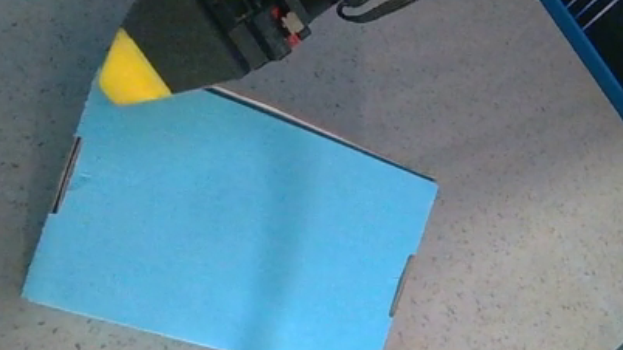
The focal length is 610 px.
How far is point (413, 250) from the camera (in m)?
0.36
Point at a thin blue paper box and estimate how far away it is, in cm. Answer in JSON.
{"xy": [211, 222], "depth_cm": 32.0}
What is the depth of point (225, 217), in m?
0.32
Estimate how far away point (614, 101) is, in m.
0.73
